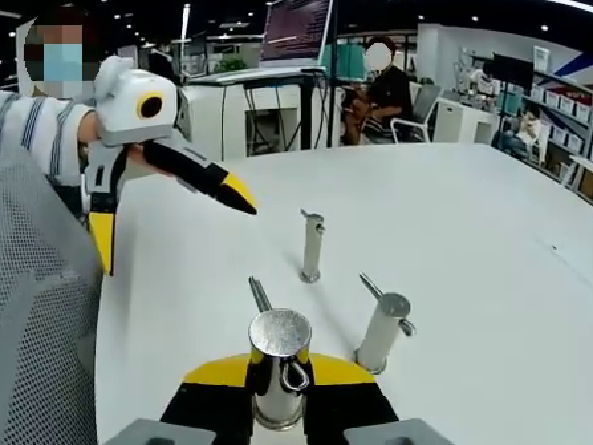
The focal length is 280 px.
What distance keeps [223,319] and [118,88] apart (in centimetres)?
21.4

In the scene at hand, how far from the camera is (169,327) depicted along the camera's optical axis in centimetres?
19.4

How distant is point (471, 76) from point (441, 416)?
16.946ft

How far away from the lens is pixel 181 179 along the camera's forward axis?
0.923 feet

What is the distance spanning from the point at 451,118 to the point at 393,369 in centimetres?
343.6

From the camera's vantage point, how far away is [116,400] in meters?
0.131

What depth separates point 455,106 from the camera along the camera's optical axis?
8.897 feet

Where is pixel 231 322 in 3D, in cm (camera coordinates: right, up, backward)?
(-4.9, -7.7, -20.5)

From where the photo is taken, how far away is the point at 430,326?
205 mm

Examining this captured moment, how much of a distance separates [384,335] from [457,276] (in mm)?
164

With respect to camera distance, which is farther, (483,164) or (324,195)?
(483,164)

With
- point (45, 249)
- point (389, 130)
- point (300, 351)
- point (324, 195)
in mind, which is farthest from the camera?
point (389, 130)

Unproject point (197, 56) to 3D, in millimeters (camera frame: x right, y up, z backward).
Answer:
(-1651, 2937, -4095)

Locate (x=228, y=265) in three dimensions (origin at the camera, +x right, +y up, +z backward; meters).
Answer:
(-0.065, -0.041, -0.264)

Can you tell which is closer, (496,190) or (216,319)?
(216,319)

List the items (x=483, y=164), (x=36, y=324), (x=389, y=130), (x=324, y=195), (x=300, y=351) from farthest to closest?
(x=389, y=130)
(x=483, y=164)
(x=324, y=195)
(x=36, y=324)
(x=300, y=351)

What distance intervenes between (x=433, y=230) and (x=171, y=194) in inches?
14.74

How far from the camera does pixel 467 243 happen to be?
1.022ft

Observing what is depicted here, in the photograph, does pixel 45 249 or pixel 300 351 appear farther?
pixel 45 249

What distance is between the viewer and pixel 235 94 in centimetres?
174.1

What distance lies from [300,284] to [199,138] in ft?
6.268

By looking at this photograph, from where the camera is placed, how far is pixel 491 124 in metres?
2.966

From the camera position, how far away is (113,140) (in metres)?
0.203
